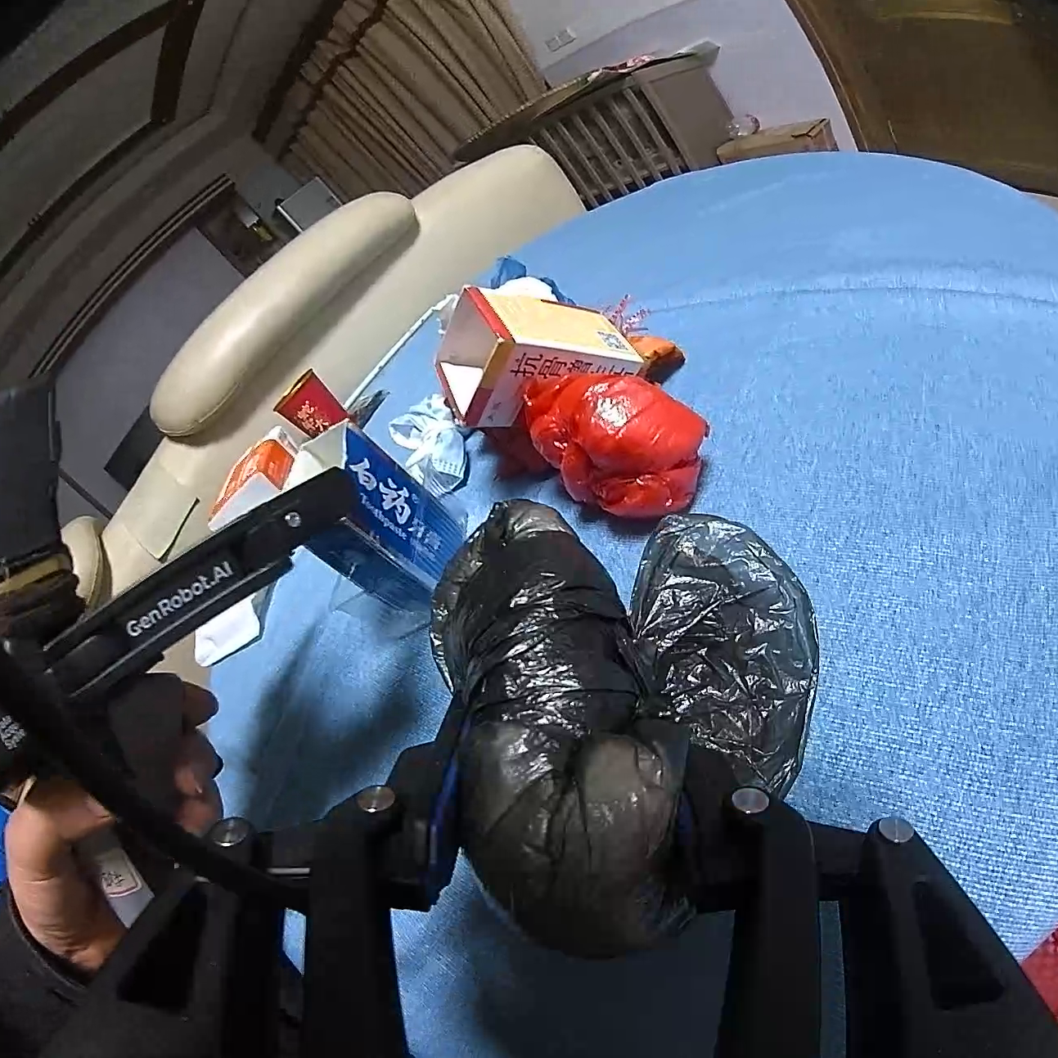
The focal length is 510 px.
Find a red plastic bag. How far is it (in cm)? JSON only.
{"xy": [622, 443], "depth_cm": 18.1}
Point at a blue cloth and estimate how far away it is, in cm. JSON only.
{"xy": [954, 416], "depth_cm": 14.2}
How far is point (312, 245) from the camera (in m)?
0.58
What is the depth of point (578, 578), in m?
0.12
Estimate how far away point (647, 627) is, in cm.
12.7
